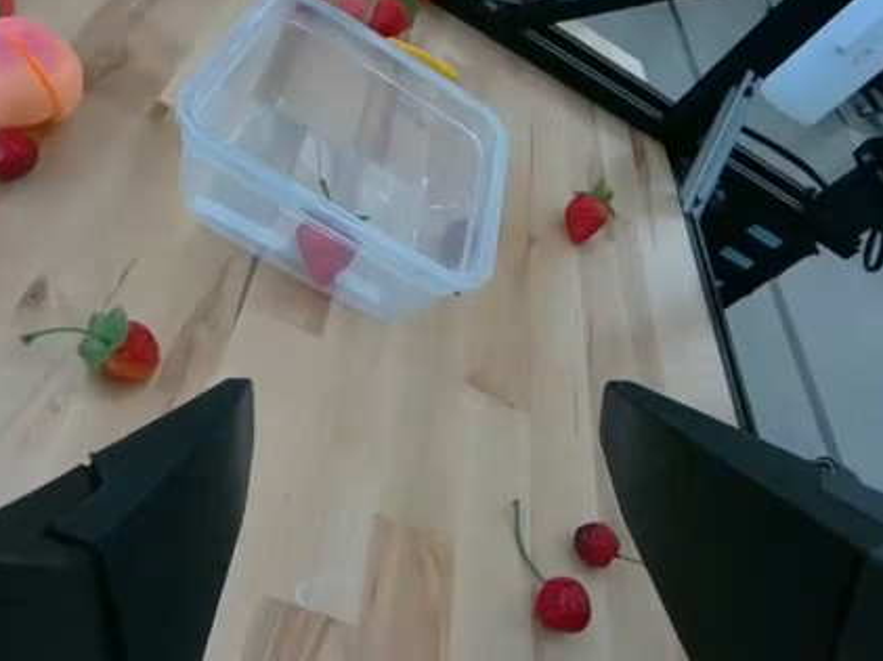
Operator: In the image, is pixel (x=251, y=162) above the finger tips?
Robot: Yes.
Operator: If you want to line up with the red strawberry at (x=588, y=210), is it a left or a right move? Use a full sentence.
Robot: Horizontally, the red strawberry at (x=588, y=210) is offset from the gripper to the right.
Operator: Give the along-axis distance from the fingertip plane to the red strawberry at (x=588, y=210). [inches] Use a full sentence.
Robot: The red strawberry at (x=588, y=210) lies ahead of the gripper tips, along the gripper axis, by 16.0 in.
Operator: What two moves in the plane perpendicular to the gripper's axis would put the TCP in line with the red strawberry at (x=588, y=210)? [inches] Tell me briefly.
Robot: Go 6.1 in right and 2.5 in down.
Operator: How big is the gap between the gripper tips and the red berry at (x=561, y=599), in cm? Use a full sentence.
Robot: The separation between the fingertips and the red berry at (x=561, y=599) measures 24.7 cm.
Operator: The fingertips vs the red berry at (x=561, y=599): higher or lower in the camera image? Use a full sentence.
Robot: In the camera image, the fingertips appear higher than the red berry at (x=561, y=599).
